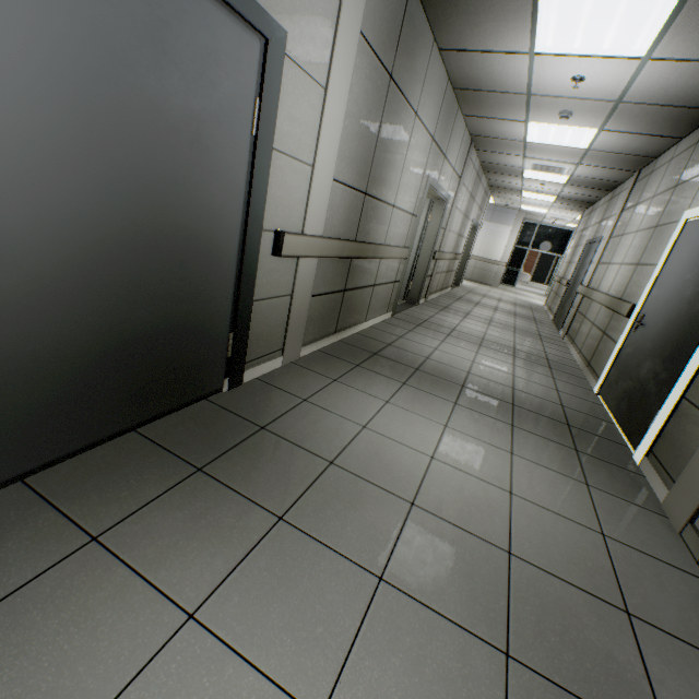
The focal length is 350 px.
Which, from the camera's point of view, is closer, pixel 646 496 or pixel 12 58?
pixel 12 58

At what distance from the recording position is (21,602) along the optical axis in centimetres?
109

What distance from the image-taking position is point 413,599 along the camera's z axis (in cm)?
138

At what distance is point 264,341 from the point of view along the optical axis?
2.79 metres

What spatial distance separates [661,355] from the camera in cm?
314

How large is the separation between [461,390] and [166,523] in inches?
111

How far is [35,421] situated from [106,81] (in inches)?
53.2

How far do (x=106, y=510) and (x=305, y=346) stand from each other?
217cm

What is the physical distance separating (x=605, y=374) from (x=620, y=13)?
11.3 ft

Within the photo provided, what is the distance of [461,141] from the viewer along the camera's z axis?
623cm

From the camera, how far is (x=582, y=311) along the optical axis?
21.9ft

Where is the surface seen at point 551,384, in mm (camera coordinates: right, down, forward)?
(2486, 438, 4312)

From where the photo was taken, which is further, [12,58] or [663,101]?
[663,101]

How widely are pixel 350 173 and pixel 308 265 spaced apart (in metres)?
0.95

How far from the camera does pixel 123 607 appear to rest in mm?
1137

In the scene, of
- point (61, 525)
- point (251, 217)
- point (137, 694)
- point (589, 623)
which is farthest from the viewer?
point (251, 217)

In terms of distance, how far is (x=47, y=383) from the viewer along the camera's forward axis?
1.44 meters

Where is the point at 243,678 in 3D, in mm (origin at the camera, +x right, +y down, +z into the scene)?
(-315, 975, 1035)

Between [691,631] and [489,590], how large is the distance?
2.98 ft

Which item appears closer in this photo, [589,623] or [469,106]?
[589,623]

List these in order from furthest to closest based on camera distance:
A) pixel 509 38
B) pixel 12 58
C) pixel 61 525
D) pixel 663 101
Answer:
pixel 663 101, pixel 509 38, pixel 61 525, pixel 12 58

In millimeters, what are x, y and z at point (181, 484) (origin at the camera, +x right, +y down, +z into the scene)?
(-793, 638, 1652)

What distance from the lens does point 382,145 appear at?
3.51 m
